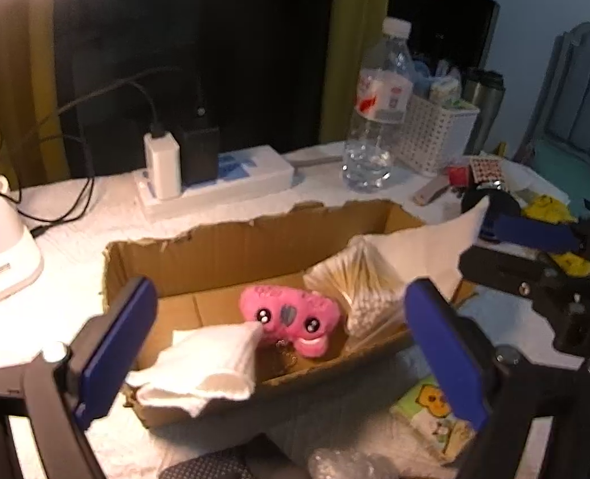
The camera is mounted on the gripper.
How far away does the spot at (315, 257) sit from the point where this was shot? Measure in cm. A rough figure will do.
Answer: 33 centimeters.
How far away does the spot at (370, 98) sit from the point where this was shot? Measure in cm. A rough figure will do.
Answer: 37 centimeters.
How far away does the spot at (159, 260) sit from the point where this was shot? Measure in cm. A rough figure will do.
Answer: 25 centimeters.
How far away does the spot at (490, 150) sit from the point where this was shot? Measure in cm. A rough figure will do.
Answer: 196 centimeters.
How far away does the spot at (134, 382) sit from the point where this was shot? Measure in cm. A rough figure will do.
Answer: 16 centimeters.
